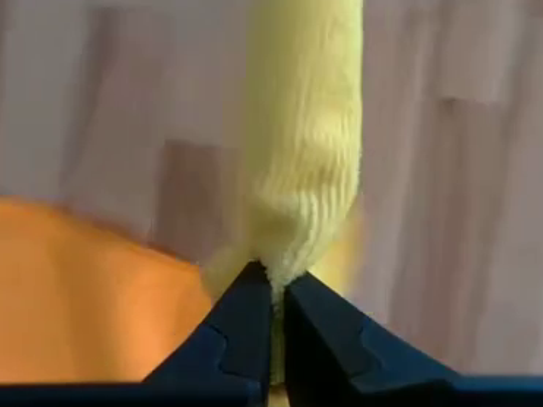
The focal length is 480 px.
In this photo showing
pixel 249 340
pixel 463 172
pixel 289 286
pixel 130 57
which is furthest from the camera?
pixel 463 172

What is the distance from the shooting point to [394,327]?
0.26 m

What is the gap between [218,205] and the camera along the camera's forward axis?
24.7 centimetres

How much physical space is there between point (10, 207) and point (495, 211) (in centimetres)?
25.8

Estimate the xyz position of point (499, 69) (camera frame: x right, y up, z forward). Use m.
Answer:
(0.122, 0.072, 0.267)

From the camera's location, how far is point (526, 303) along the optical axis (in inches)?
10.81

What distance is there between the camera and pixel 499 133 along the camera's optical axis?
26.8 cm

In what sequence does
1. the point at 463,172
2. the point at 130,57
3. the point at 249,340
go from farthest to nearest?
1. the point at 463,172
2. the point at 130,57
3. the point at 249,340

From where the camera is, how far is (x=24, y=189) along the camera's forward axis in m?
0.23

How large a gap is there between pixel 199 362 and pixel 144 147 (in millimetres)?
194

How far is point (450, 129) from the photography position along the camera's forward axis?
0.867 ft

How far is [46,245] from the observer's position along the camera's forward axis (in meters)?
0.23

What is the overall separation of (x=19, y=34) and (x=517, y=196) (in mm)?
278

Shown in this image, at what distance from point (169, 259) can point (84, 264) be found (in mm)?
43

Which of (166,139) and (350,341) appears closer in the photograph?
(350,341)

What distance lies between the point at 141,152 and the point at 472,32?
18.8 centimetres

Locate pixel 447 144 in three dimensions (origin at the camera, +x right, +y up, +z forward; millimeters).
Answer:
(94, 32, 264)

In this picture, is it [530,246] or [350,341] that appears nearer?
[350,341]

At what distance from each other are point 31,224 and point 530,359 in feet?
0.92

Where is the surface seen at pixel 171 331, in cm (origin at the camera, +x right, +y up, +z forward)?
(-5.2, -6.7, 24.3)

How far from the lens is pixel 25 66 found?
0.755ft

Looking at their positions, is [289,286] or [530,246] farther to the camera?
[530,246]

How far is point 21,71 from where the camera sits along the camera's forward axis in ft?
0.76
